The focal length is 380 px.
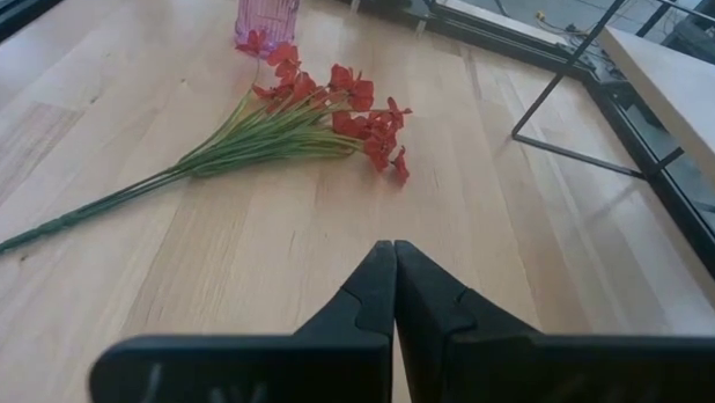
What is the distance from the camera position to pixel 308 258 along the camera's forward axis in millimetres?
265

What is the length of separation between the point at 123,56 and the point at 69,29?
0.188ft

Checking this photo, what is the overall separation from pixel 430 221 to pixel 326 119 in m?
0.13

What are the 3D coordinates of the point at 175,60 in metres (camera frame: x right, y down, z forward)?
(-0.177, -0.137, 0.361)

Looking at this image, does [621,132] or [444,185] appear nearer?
[444,185]

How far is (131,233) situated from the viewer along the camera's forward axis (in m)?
0.24

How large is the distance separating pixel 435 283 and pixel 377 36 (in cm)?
51.0

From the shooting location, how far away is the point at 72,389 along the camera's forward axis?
0.18 metres

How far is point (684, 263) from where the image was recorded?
397 mm

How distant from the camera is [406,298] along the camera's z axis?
0.08m

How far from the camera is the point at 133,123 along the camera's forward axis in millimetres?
297

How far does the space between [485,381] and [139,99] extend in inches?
13.87

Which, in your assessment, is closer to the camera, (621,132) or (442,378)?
(442,378)

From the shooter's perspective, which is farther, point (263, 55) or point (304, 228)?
point (263, 55)

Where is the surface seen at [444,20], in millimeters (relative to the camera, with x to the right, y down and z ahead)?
(139, -287, 588)

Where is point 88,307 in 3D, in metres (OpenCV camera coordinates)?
(-0.148, 0.058, 0.205)

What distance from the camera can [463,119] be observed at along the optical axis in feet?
1.47

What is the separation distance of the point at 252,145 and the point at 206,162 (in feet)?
0.12

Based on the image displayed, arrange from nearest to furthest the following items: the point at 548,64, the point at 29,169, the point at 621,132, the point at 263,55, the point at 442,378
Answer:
the point at 442,378 < the point at 29,169 < the point at 263,55 < the point at 621,132 < the point at 548,64

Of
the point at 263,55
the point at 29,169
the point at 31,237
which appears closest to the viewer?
the point at 31,237

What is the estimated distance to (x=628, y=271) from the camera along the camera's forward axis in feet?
1.18

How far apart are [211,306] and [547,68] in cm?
64.6

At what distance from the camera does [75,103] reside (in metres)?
0.29
